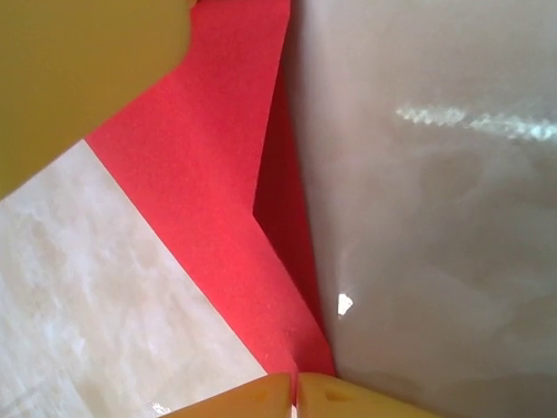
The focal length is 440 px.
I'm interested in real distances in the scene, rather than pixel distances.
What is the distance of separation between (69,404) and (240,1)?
0.617ft

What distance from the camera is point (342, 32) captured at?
0.070 meters

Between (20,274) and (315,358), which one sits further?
(20,274)

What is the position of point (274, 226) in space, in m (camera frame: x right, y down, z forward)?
(-0.001, 0.003, 0.084)

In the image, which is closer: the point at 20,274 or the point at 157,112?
the point at 157,112

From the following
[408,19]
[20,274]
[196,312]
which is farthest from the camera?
[20,274]

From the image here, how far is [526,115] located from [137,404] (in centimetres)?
14.3

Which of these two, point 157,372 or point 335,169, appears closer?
point 335,169

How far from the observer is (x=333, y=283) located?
0.080 meters

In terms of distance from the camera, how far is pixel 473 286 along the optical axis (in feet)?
0.206

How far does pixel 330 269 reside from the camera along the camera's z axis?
80 mm

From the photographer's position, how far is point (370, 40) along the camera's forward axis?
0.067 m

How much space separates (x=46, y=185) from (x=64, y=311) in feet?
0.165

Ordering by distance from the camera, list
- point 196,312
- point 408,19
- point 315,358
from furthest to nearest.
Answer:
point 196,312 > point 315,358 > point 408,19

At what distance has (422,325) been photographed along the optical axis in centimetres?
6.9

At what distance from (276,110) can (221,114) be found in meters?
0.013

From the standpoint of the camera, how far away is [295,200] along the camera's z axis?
0.263ft

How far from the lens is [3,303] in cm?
22.6

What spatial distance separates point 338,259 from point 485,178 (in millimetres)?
29

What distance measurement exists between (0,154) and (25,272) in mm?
169

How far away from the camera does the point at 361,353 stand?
0.079 m

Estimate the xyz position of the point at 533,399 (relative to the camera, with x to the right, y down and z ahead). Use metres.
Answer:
(0.037, 0.028, 0.060)

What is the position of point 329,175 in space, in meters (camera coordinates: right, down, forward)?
(0.009, -0.006, 0.076)
